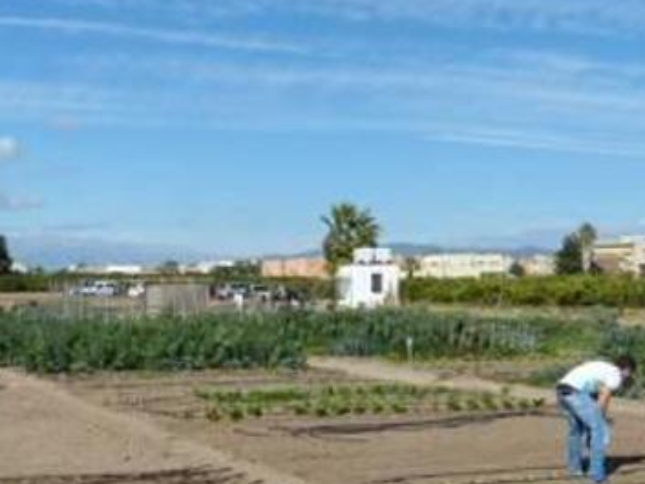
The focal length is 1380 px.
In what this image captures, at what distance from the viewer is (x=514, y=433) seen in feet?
57.1

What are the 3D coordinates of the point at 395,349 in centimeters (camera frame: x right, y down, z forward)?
(179, 265, 3377)

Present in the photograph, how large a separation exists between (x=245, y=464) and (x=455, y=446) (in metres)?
3.02

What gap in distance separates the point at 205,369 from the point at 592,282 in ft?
135

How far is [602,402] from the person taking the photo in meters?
12.4

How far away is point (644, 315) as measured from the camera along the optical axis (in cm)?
6083

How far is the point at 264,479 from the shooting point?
1322 centimetres

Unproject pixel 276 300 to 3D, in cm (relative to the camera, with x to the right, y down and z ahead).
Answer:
(-189, 244, 5744)

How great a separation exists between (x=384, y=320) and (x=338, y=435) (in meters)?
19.4

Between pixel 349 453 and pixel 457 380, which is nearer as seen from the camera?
pixel 349 453

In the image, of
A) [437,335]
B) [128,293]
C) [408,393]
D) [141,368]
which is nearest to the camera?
[408,393]

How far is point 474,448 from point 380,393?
21.3ft

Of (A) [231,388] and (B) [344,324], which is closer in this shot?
(A) [231,388]

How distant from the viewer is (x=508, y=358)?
32.8m

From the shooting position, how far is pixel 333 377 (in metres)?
26.5

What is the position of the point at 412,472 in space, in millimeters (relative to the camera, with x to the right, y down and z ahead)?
(905, 2328, 13889)

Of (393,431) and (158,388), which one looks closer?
(393,431)

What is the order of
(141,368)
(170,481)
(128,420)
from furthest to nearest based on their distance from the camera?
(141,368)
(128,420)
(170,481)

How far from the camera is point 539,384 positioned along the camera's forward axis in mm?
25176

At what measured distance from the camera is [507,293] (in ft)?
230

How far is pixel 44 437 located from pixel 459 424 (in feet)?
18.1

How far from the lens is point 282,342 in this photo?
3028 centimetres

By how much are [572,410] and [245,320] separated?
2451 cm
